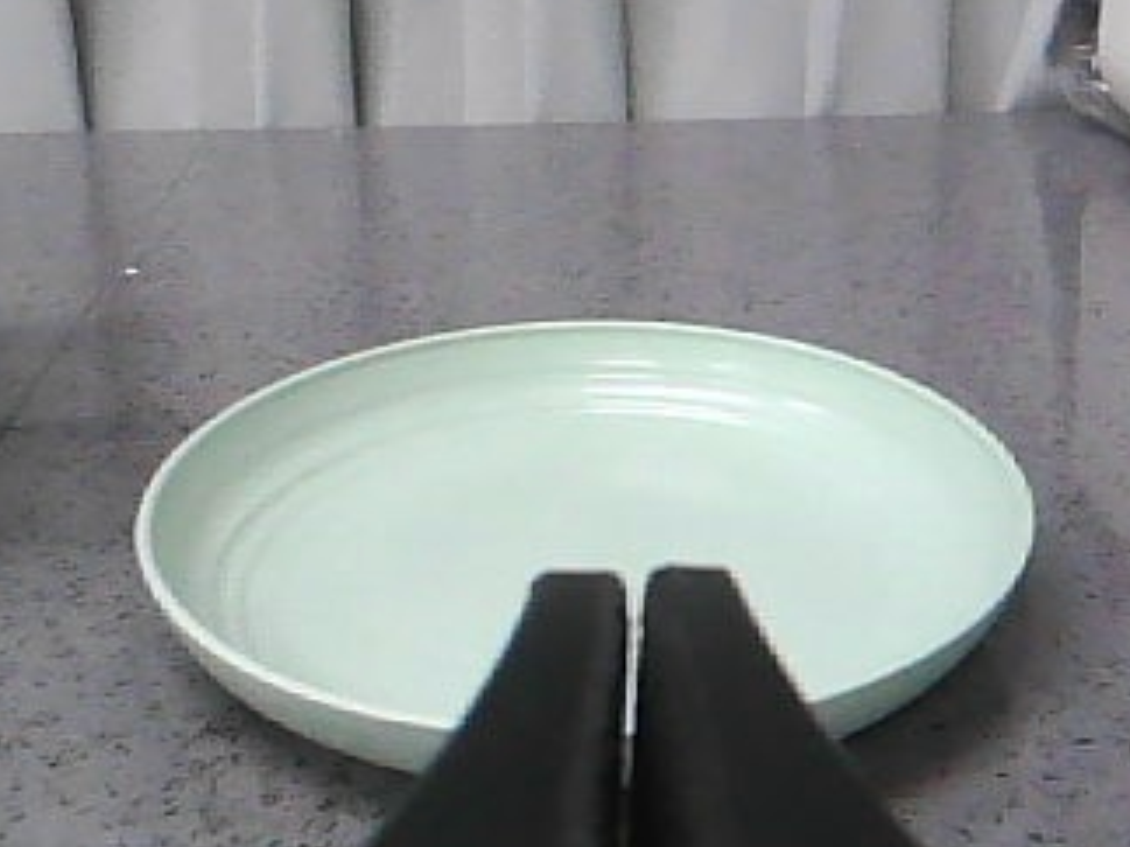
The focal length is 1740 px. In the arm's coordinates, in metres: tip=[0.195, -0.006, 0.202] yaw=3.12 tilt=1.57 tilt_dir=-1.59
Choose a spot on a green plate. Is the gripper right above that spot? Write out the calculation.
Green plate: pixel (344, 537)
Where the gripper would land: below the image
Gap right in the image ~ -0.064 m
Gap up in the image ~ 0.261 m
Image right, in the arm's axes = (cos(yaw), sin(yaw)) = (cos(3.12), sin(3.12)) = (-1.000, 0.022)
Image up, in the arm's axes = (-sin(yaw), cos(yaw)) = (-0.022, -1.000)
Move = gap right * image right + gap up * image up = -0.064 * (-1.000, 0.022) + 0.261 * (-0.022, -1.000) = (0.058, -0.262) m
Goal = tip + move = (0.195, -0.006) + (0.058, -0.262) = (0.253, -0.268) m
Length of the move = sqrt(0.058**2 + (-0.262)**2) = 0.268 m
Lined up (within 0.02 m)? 0.268 >= 0.02, so no
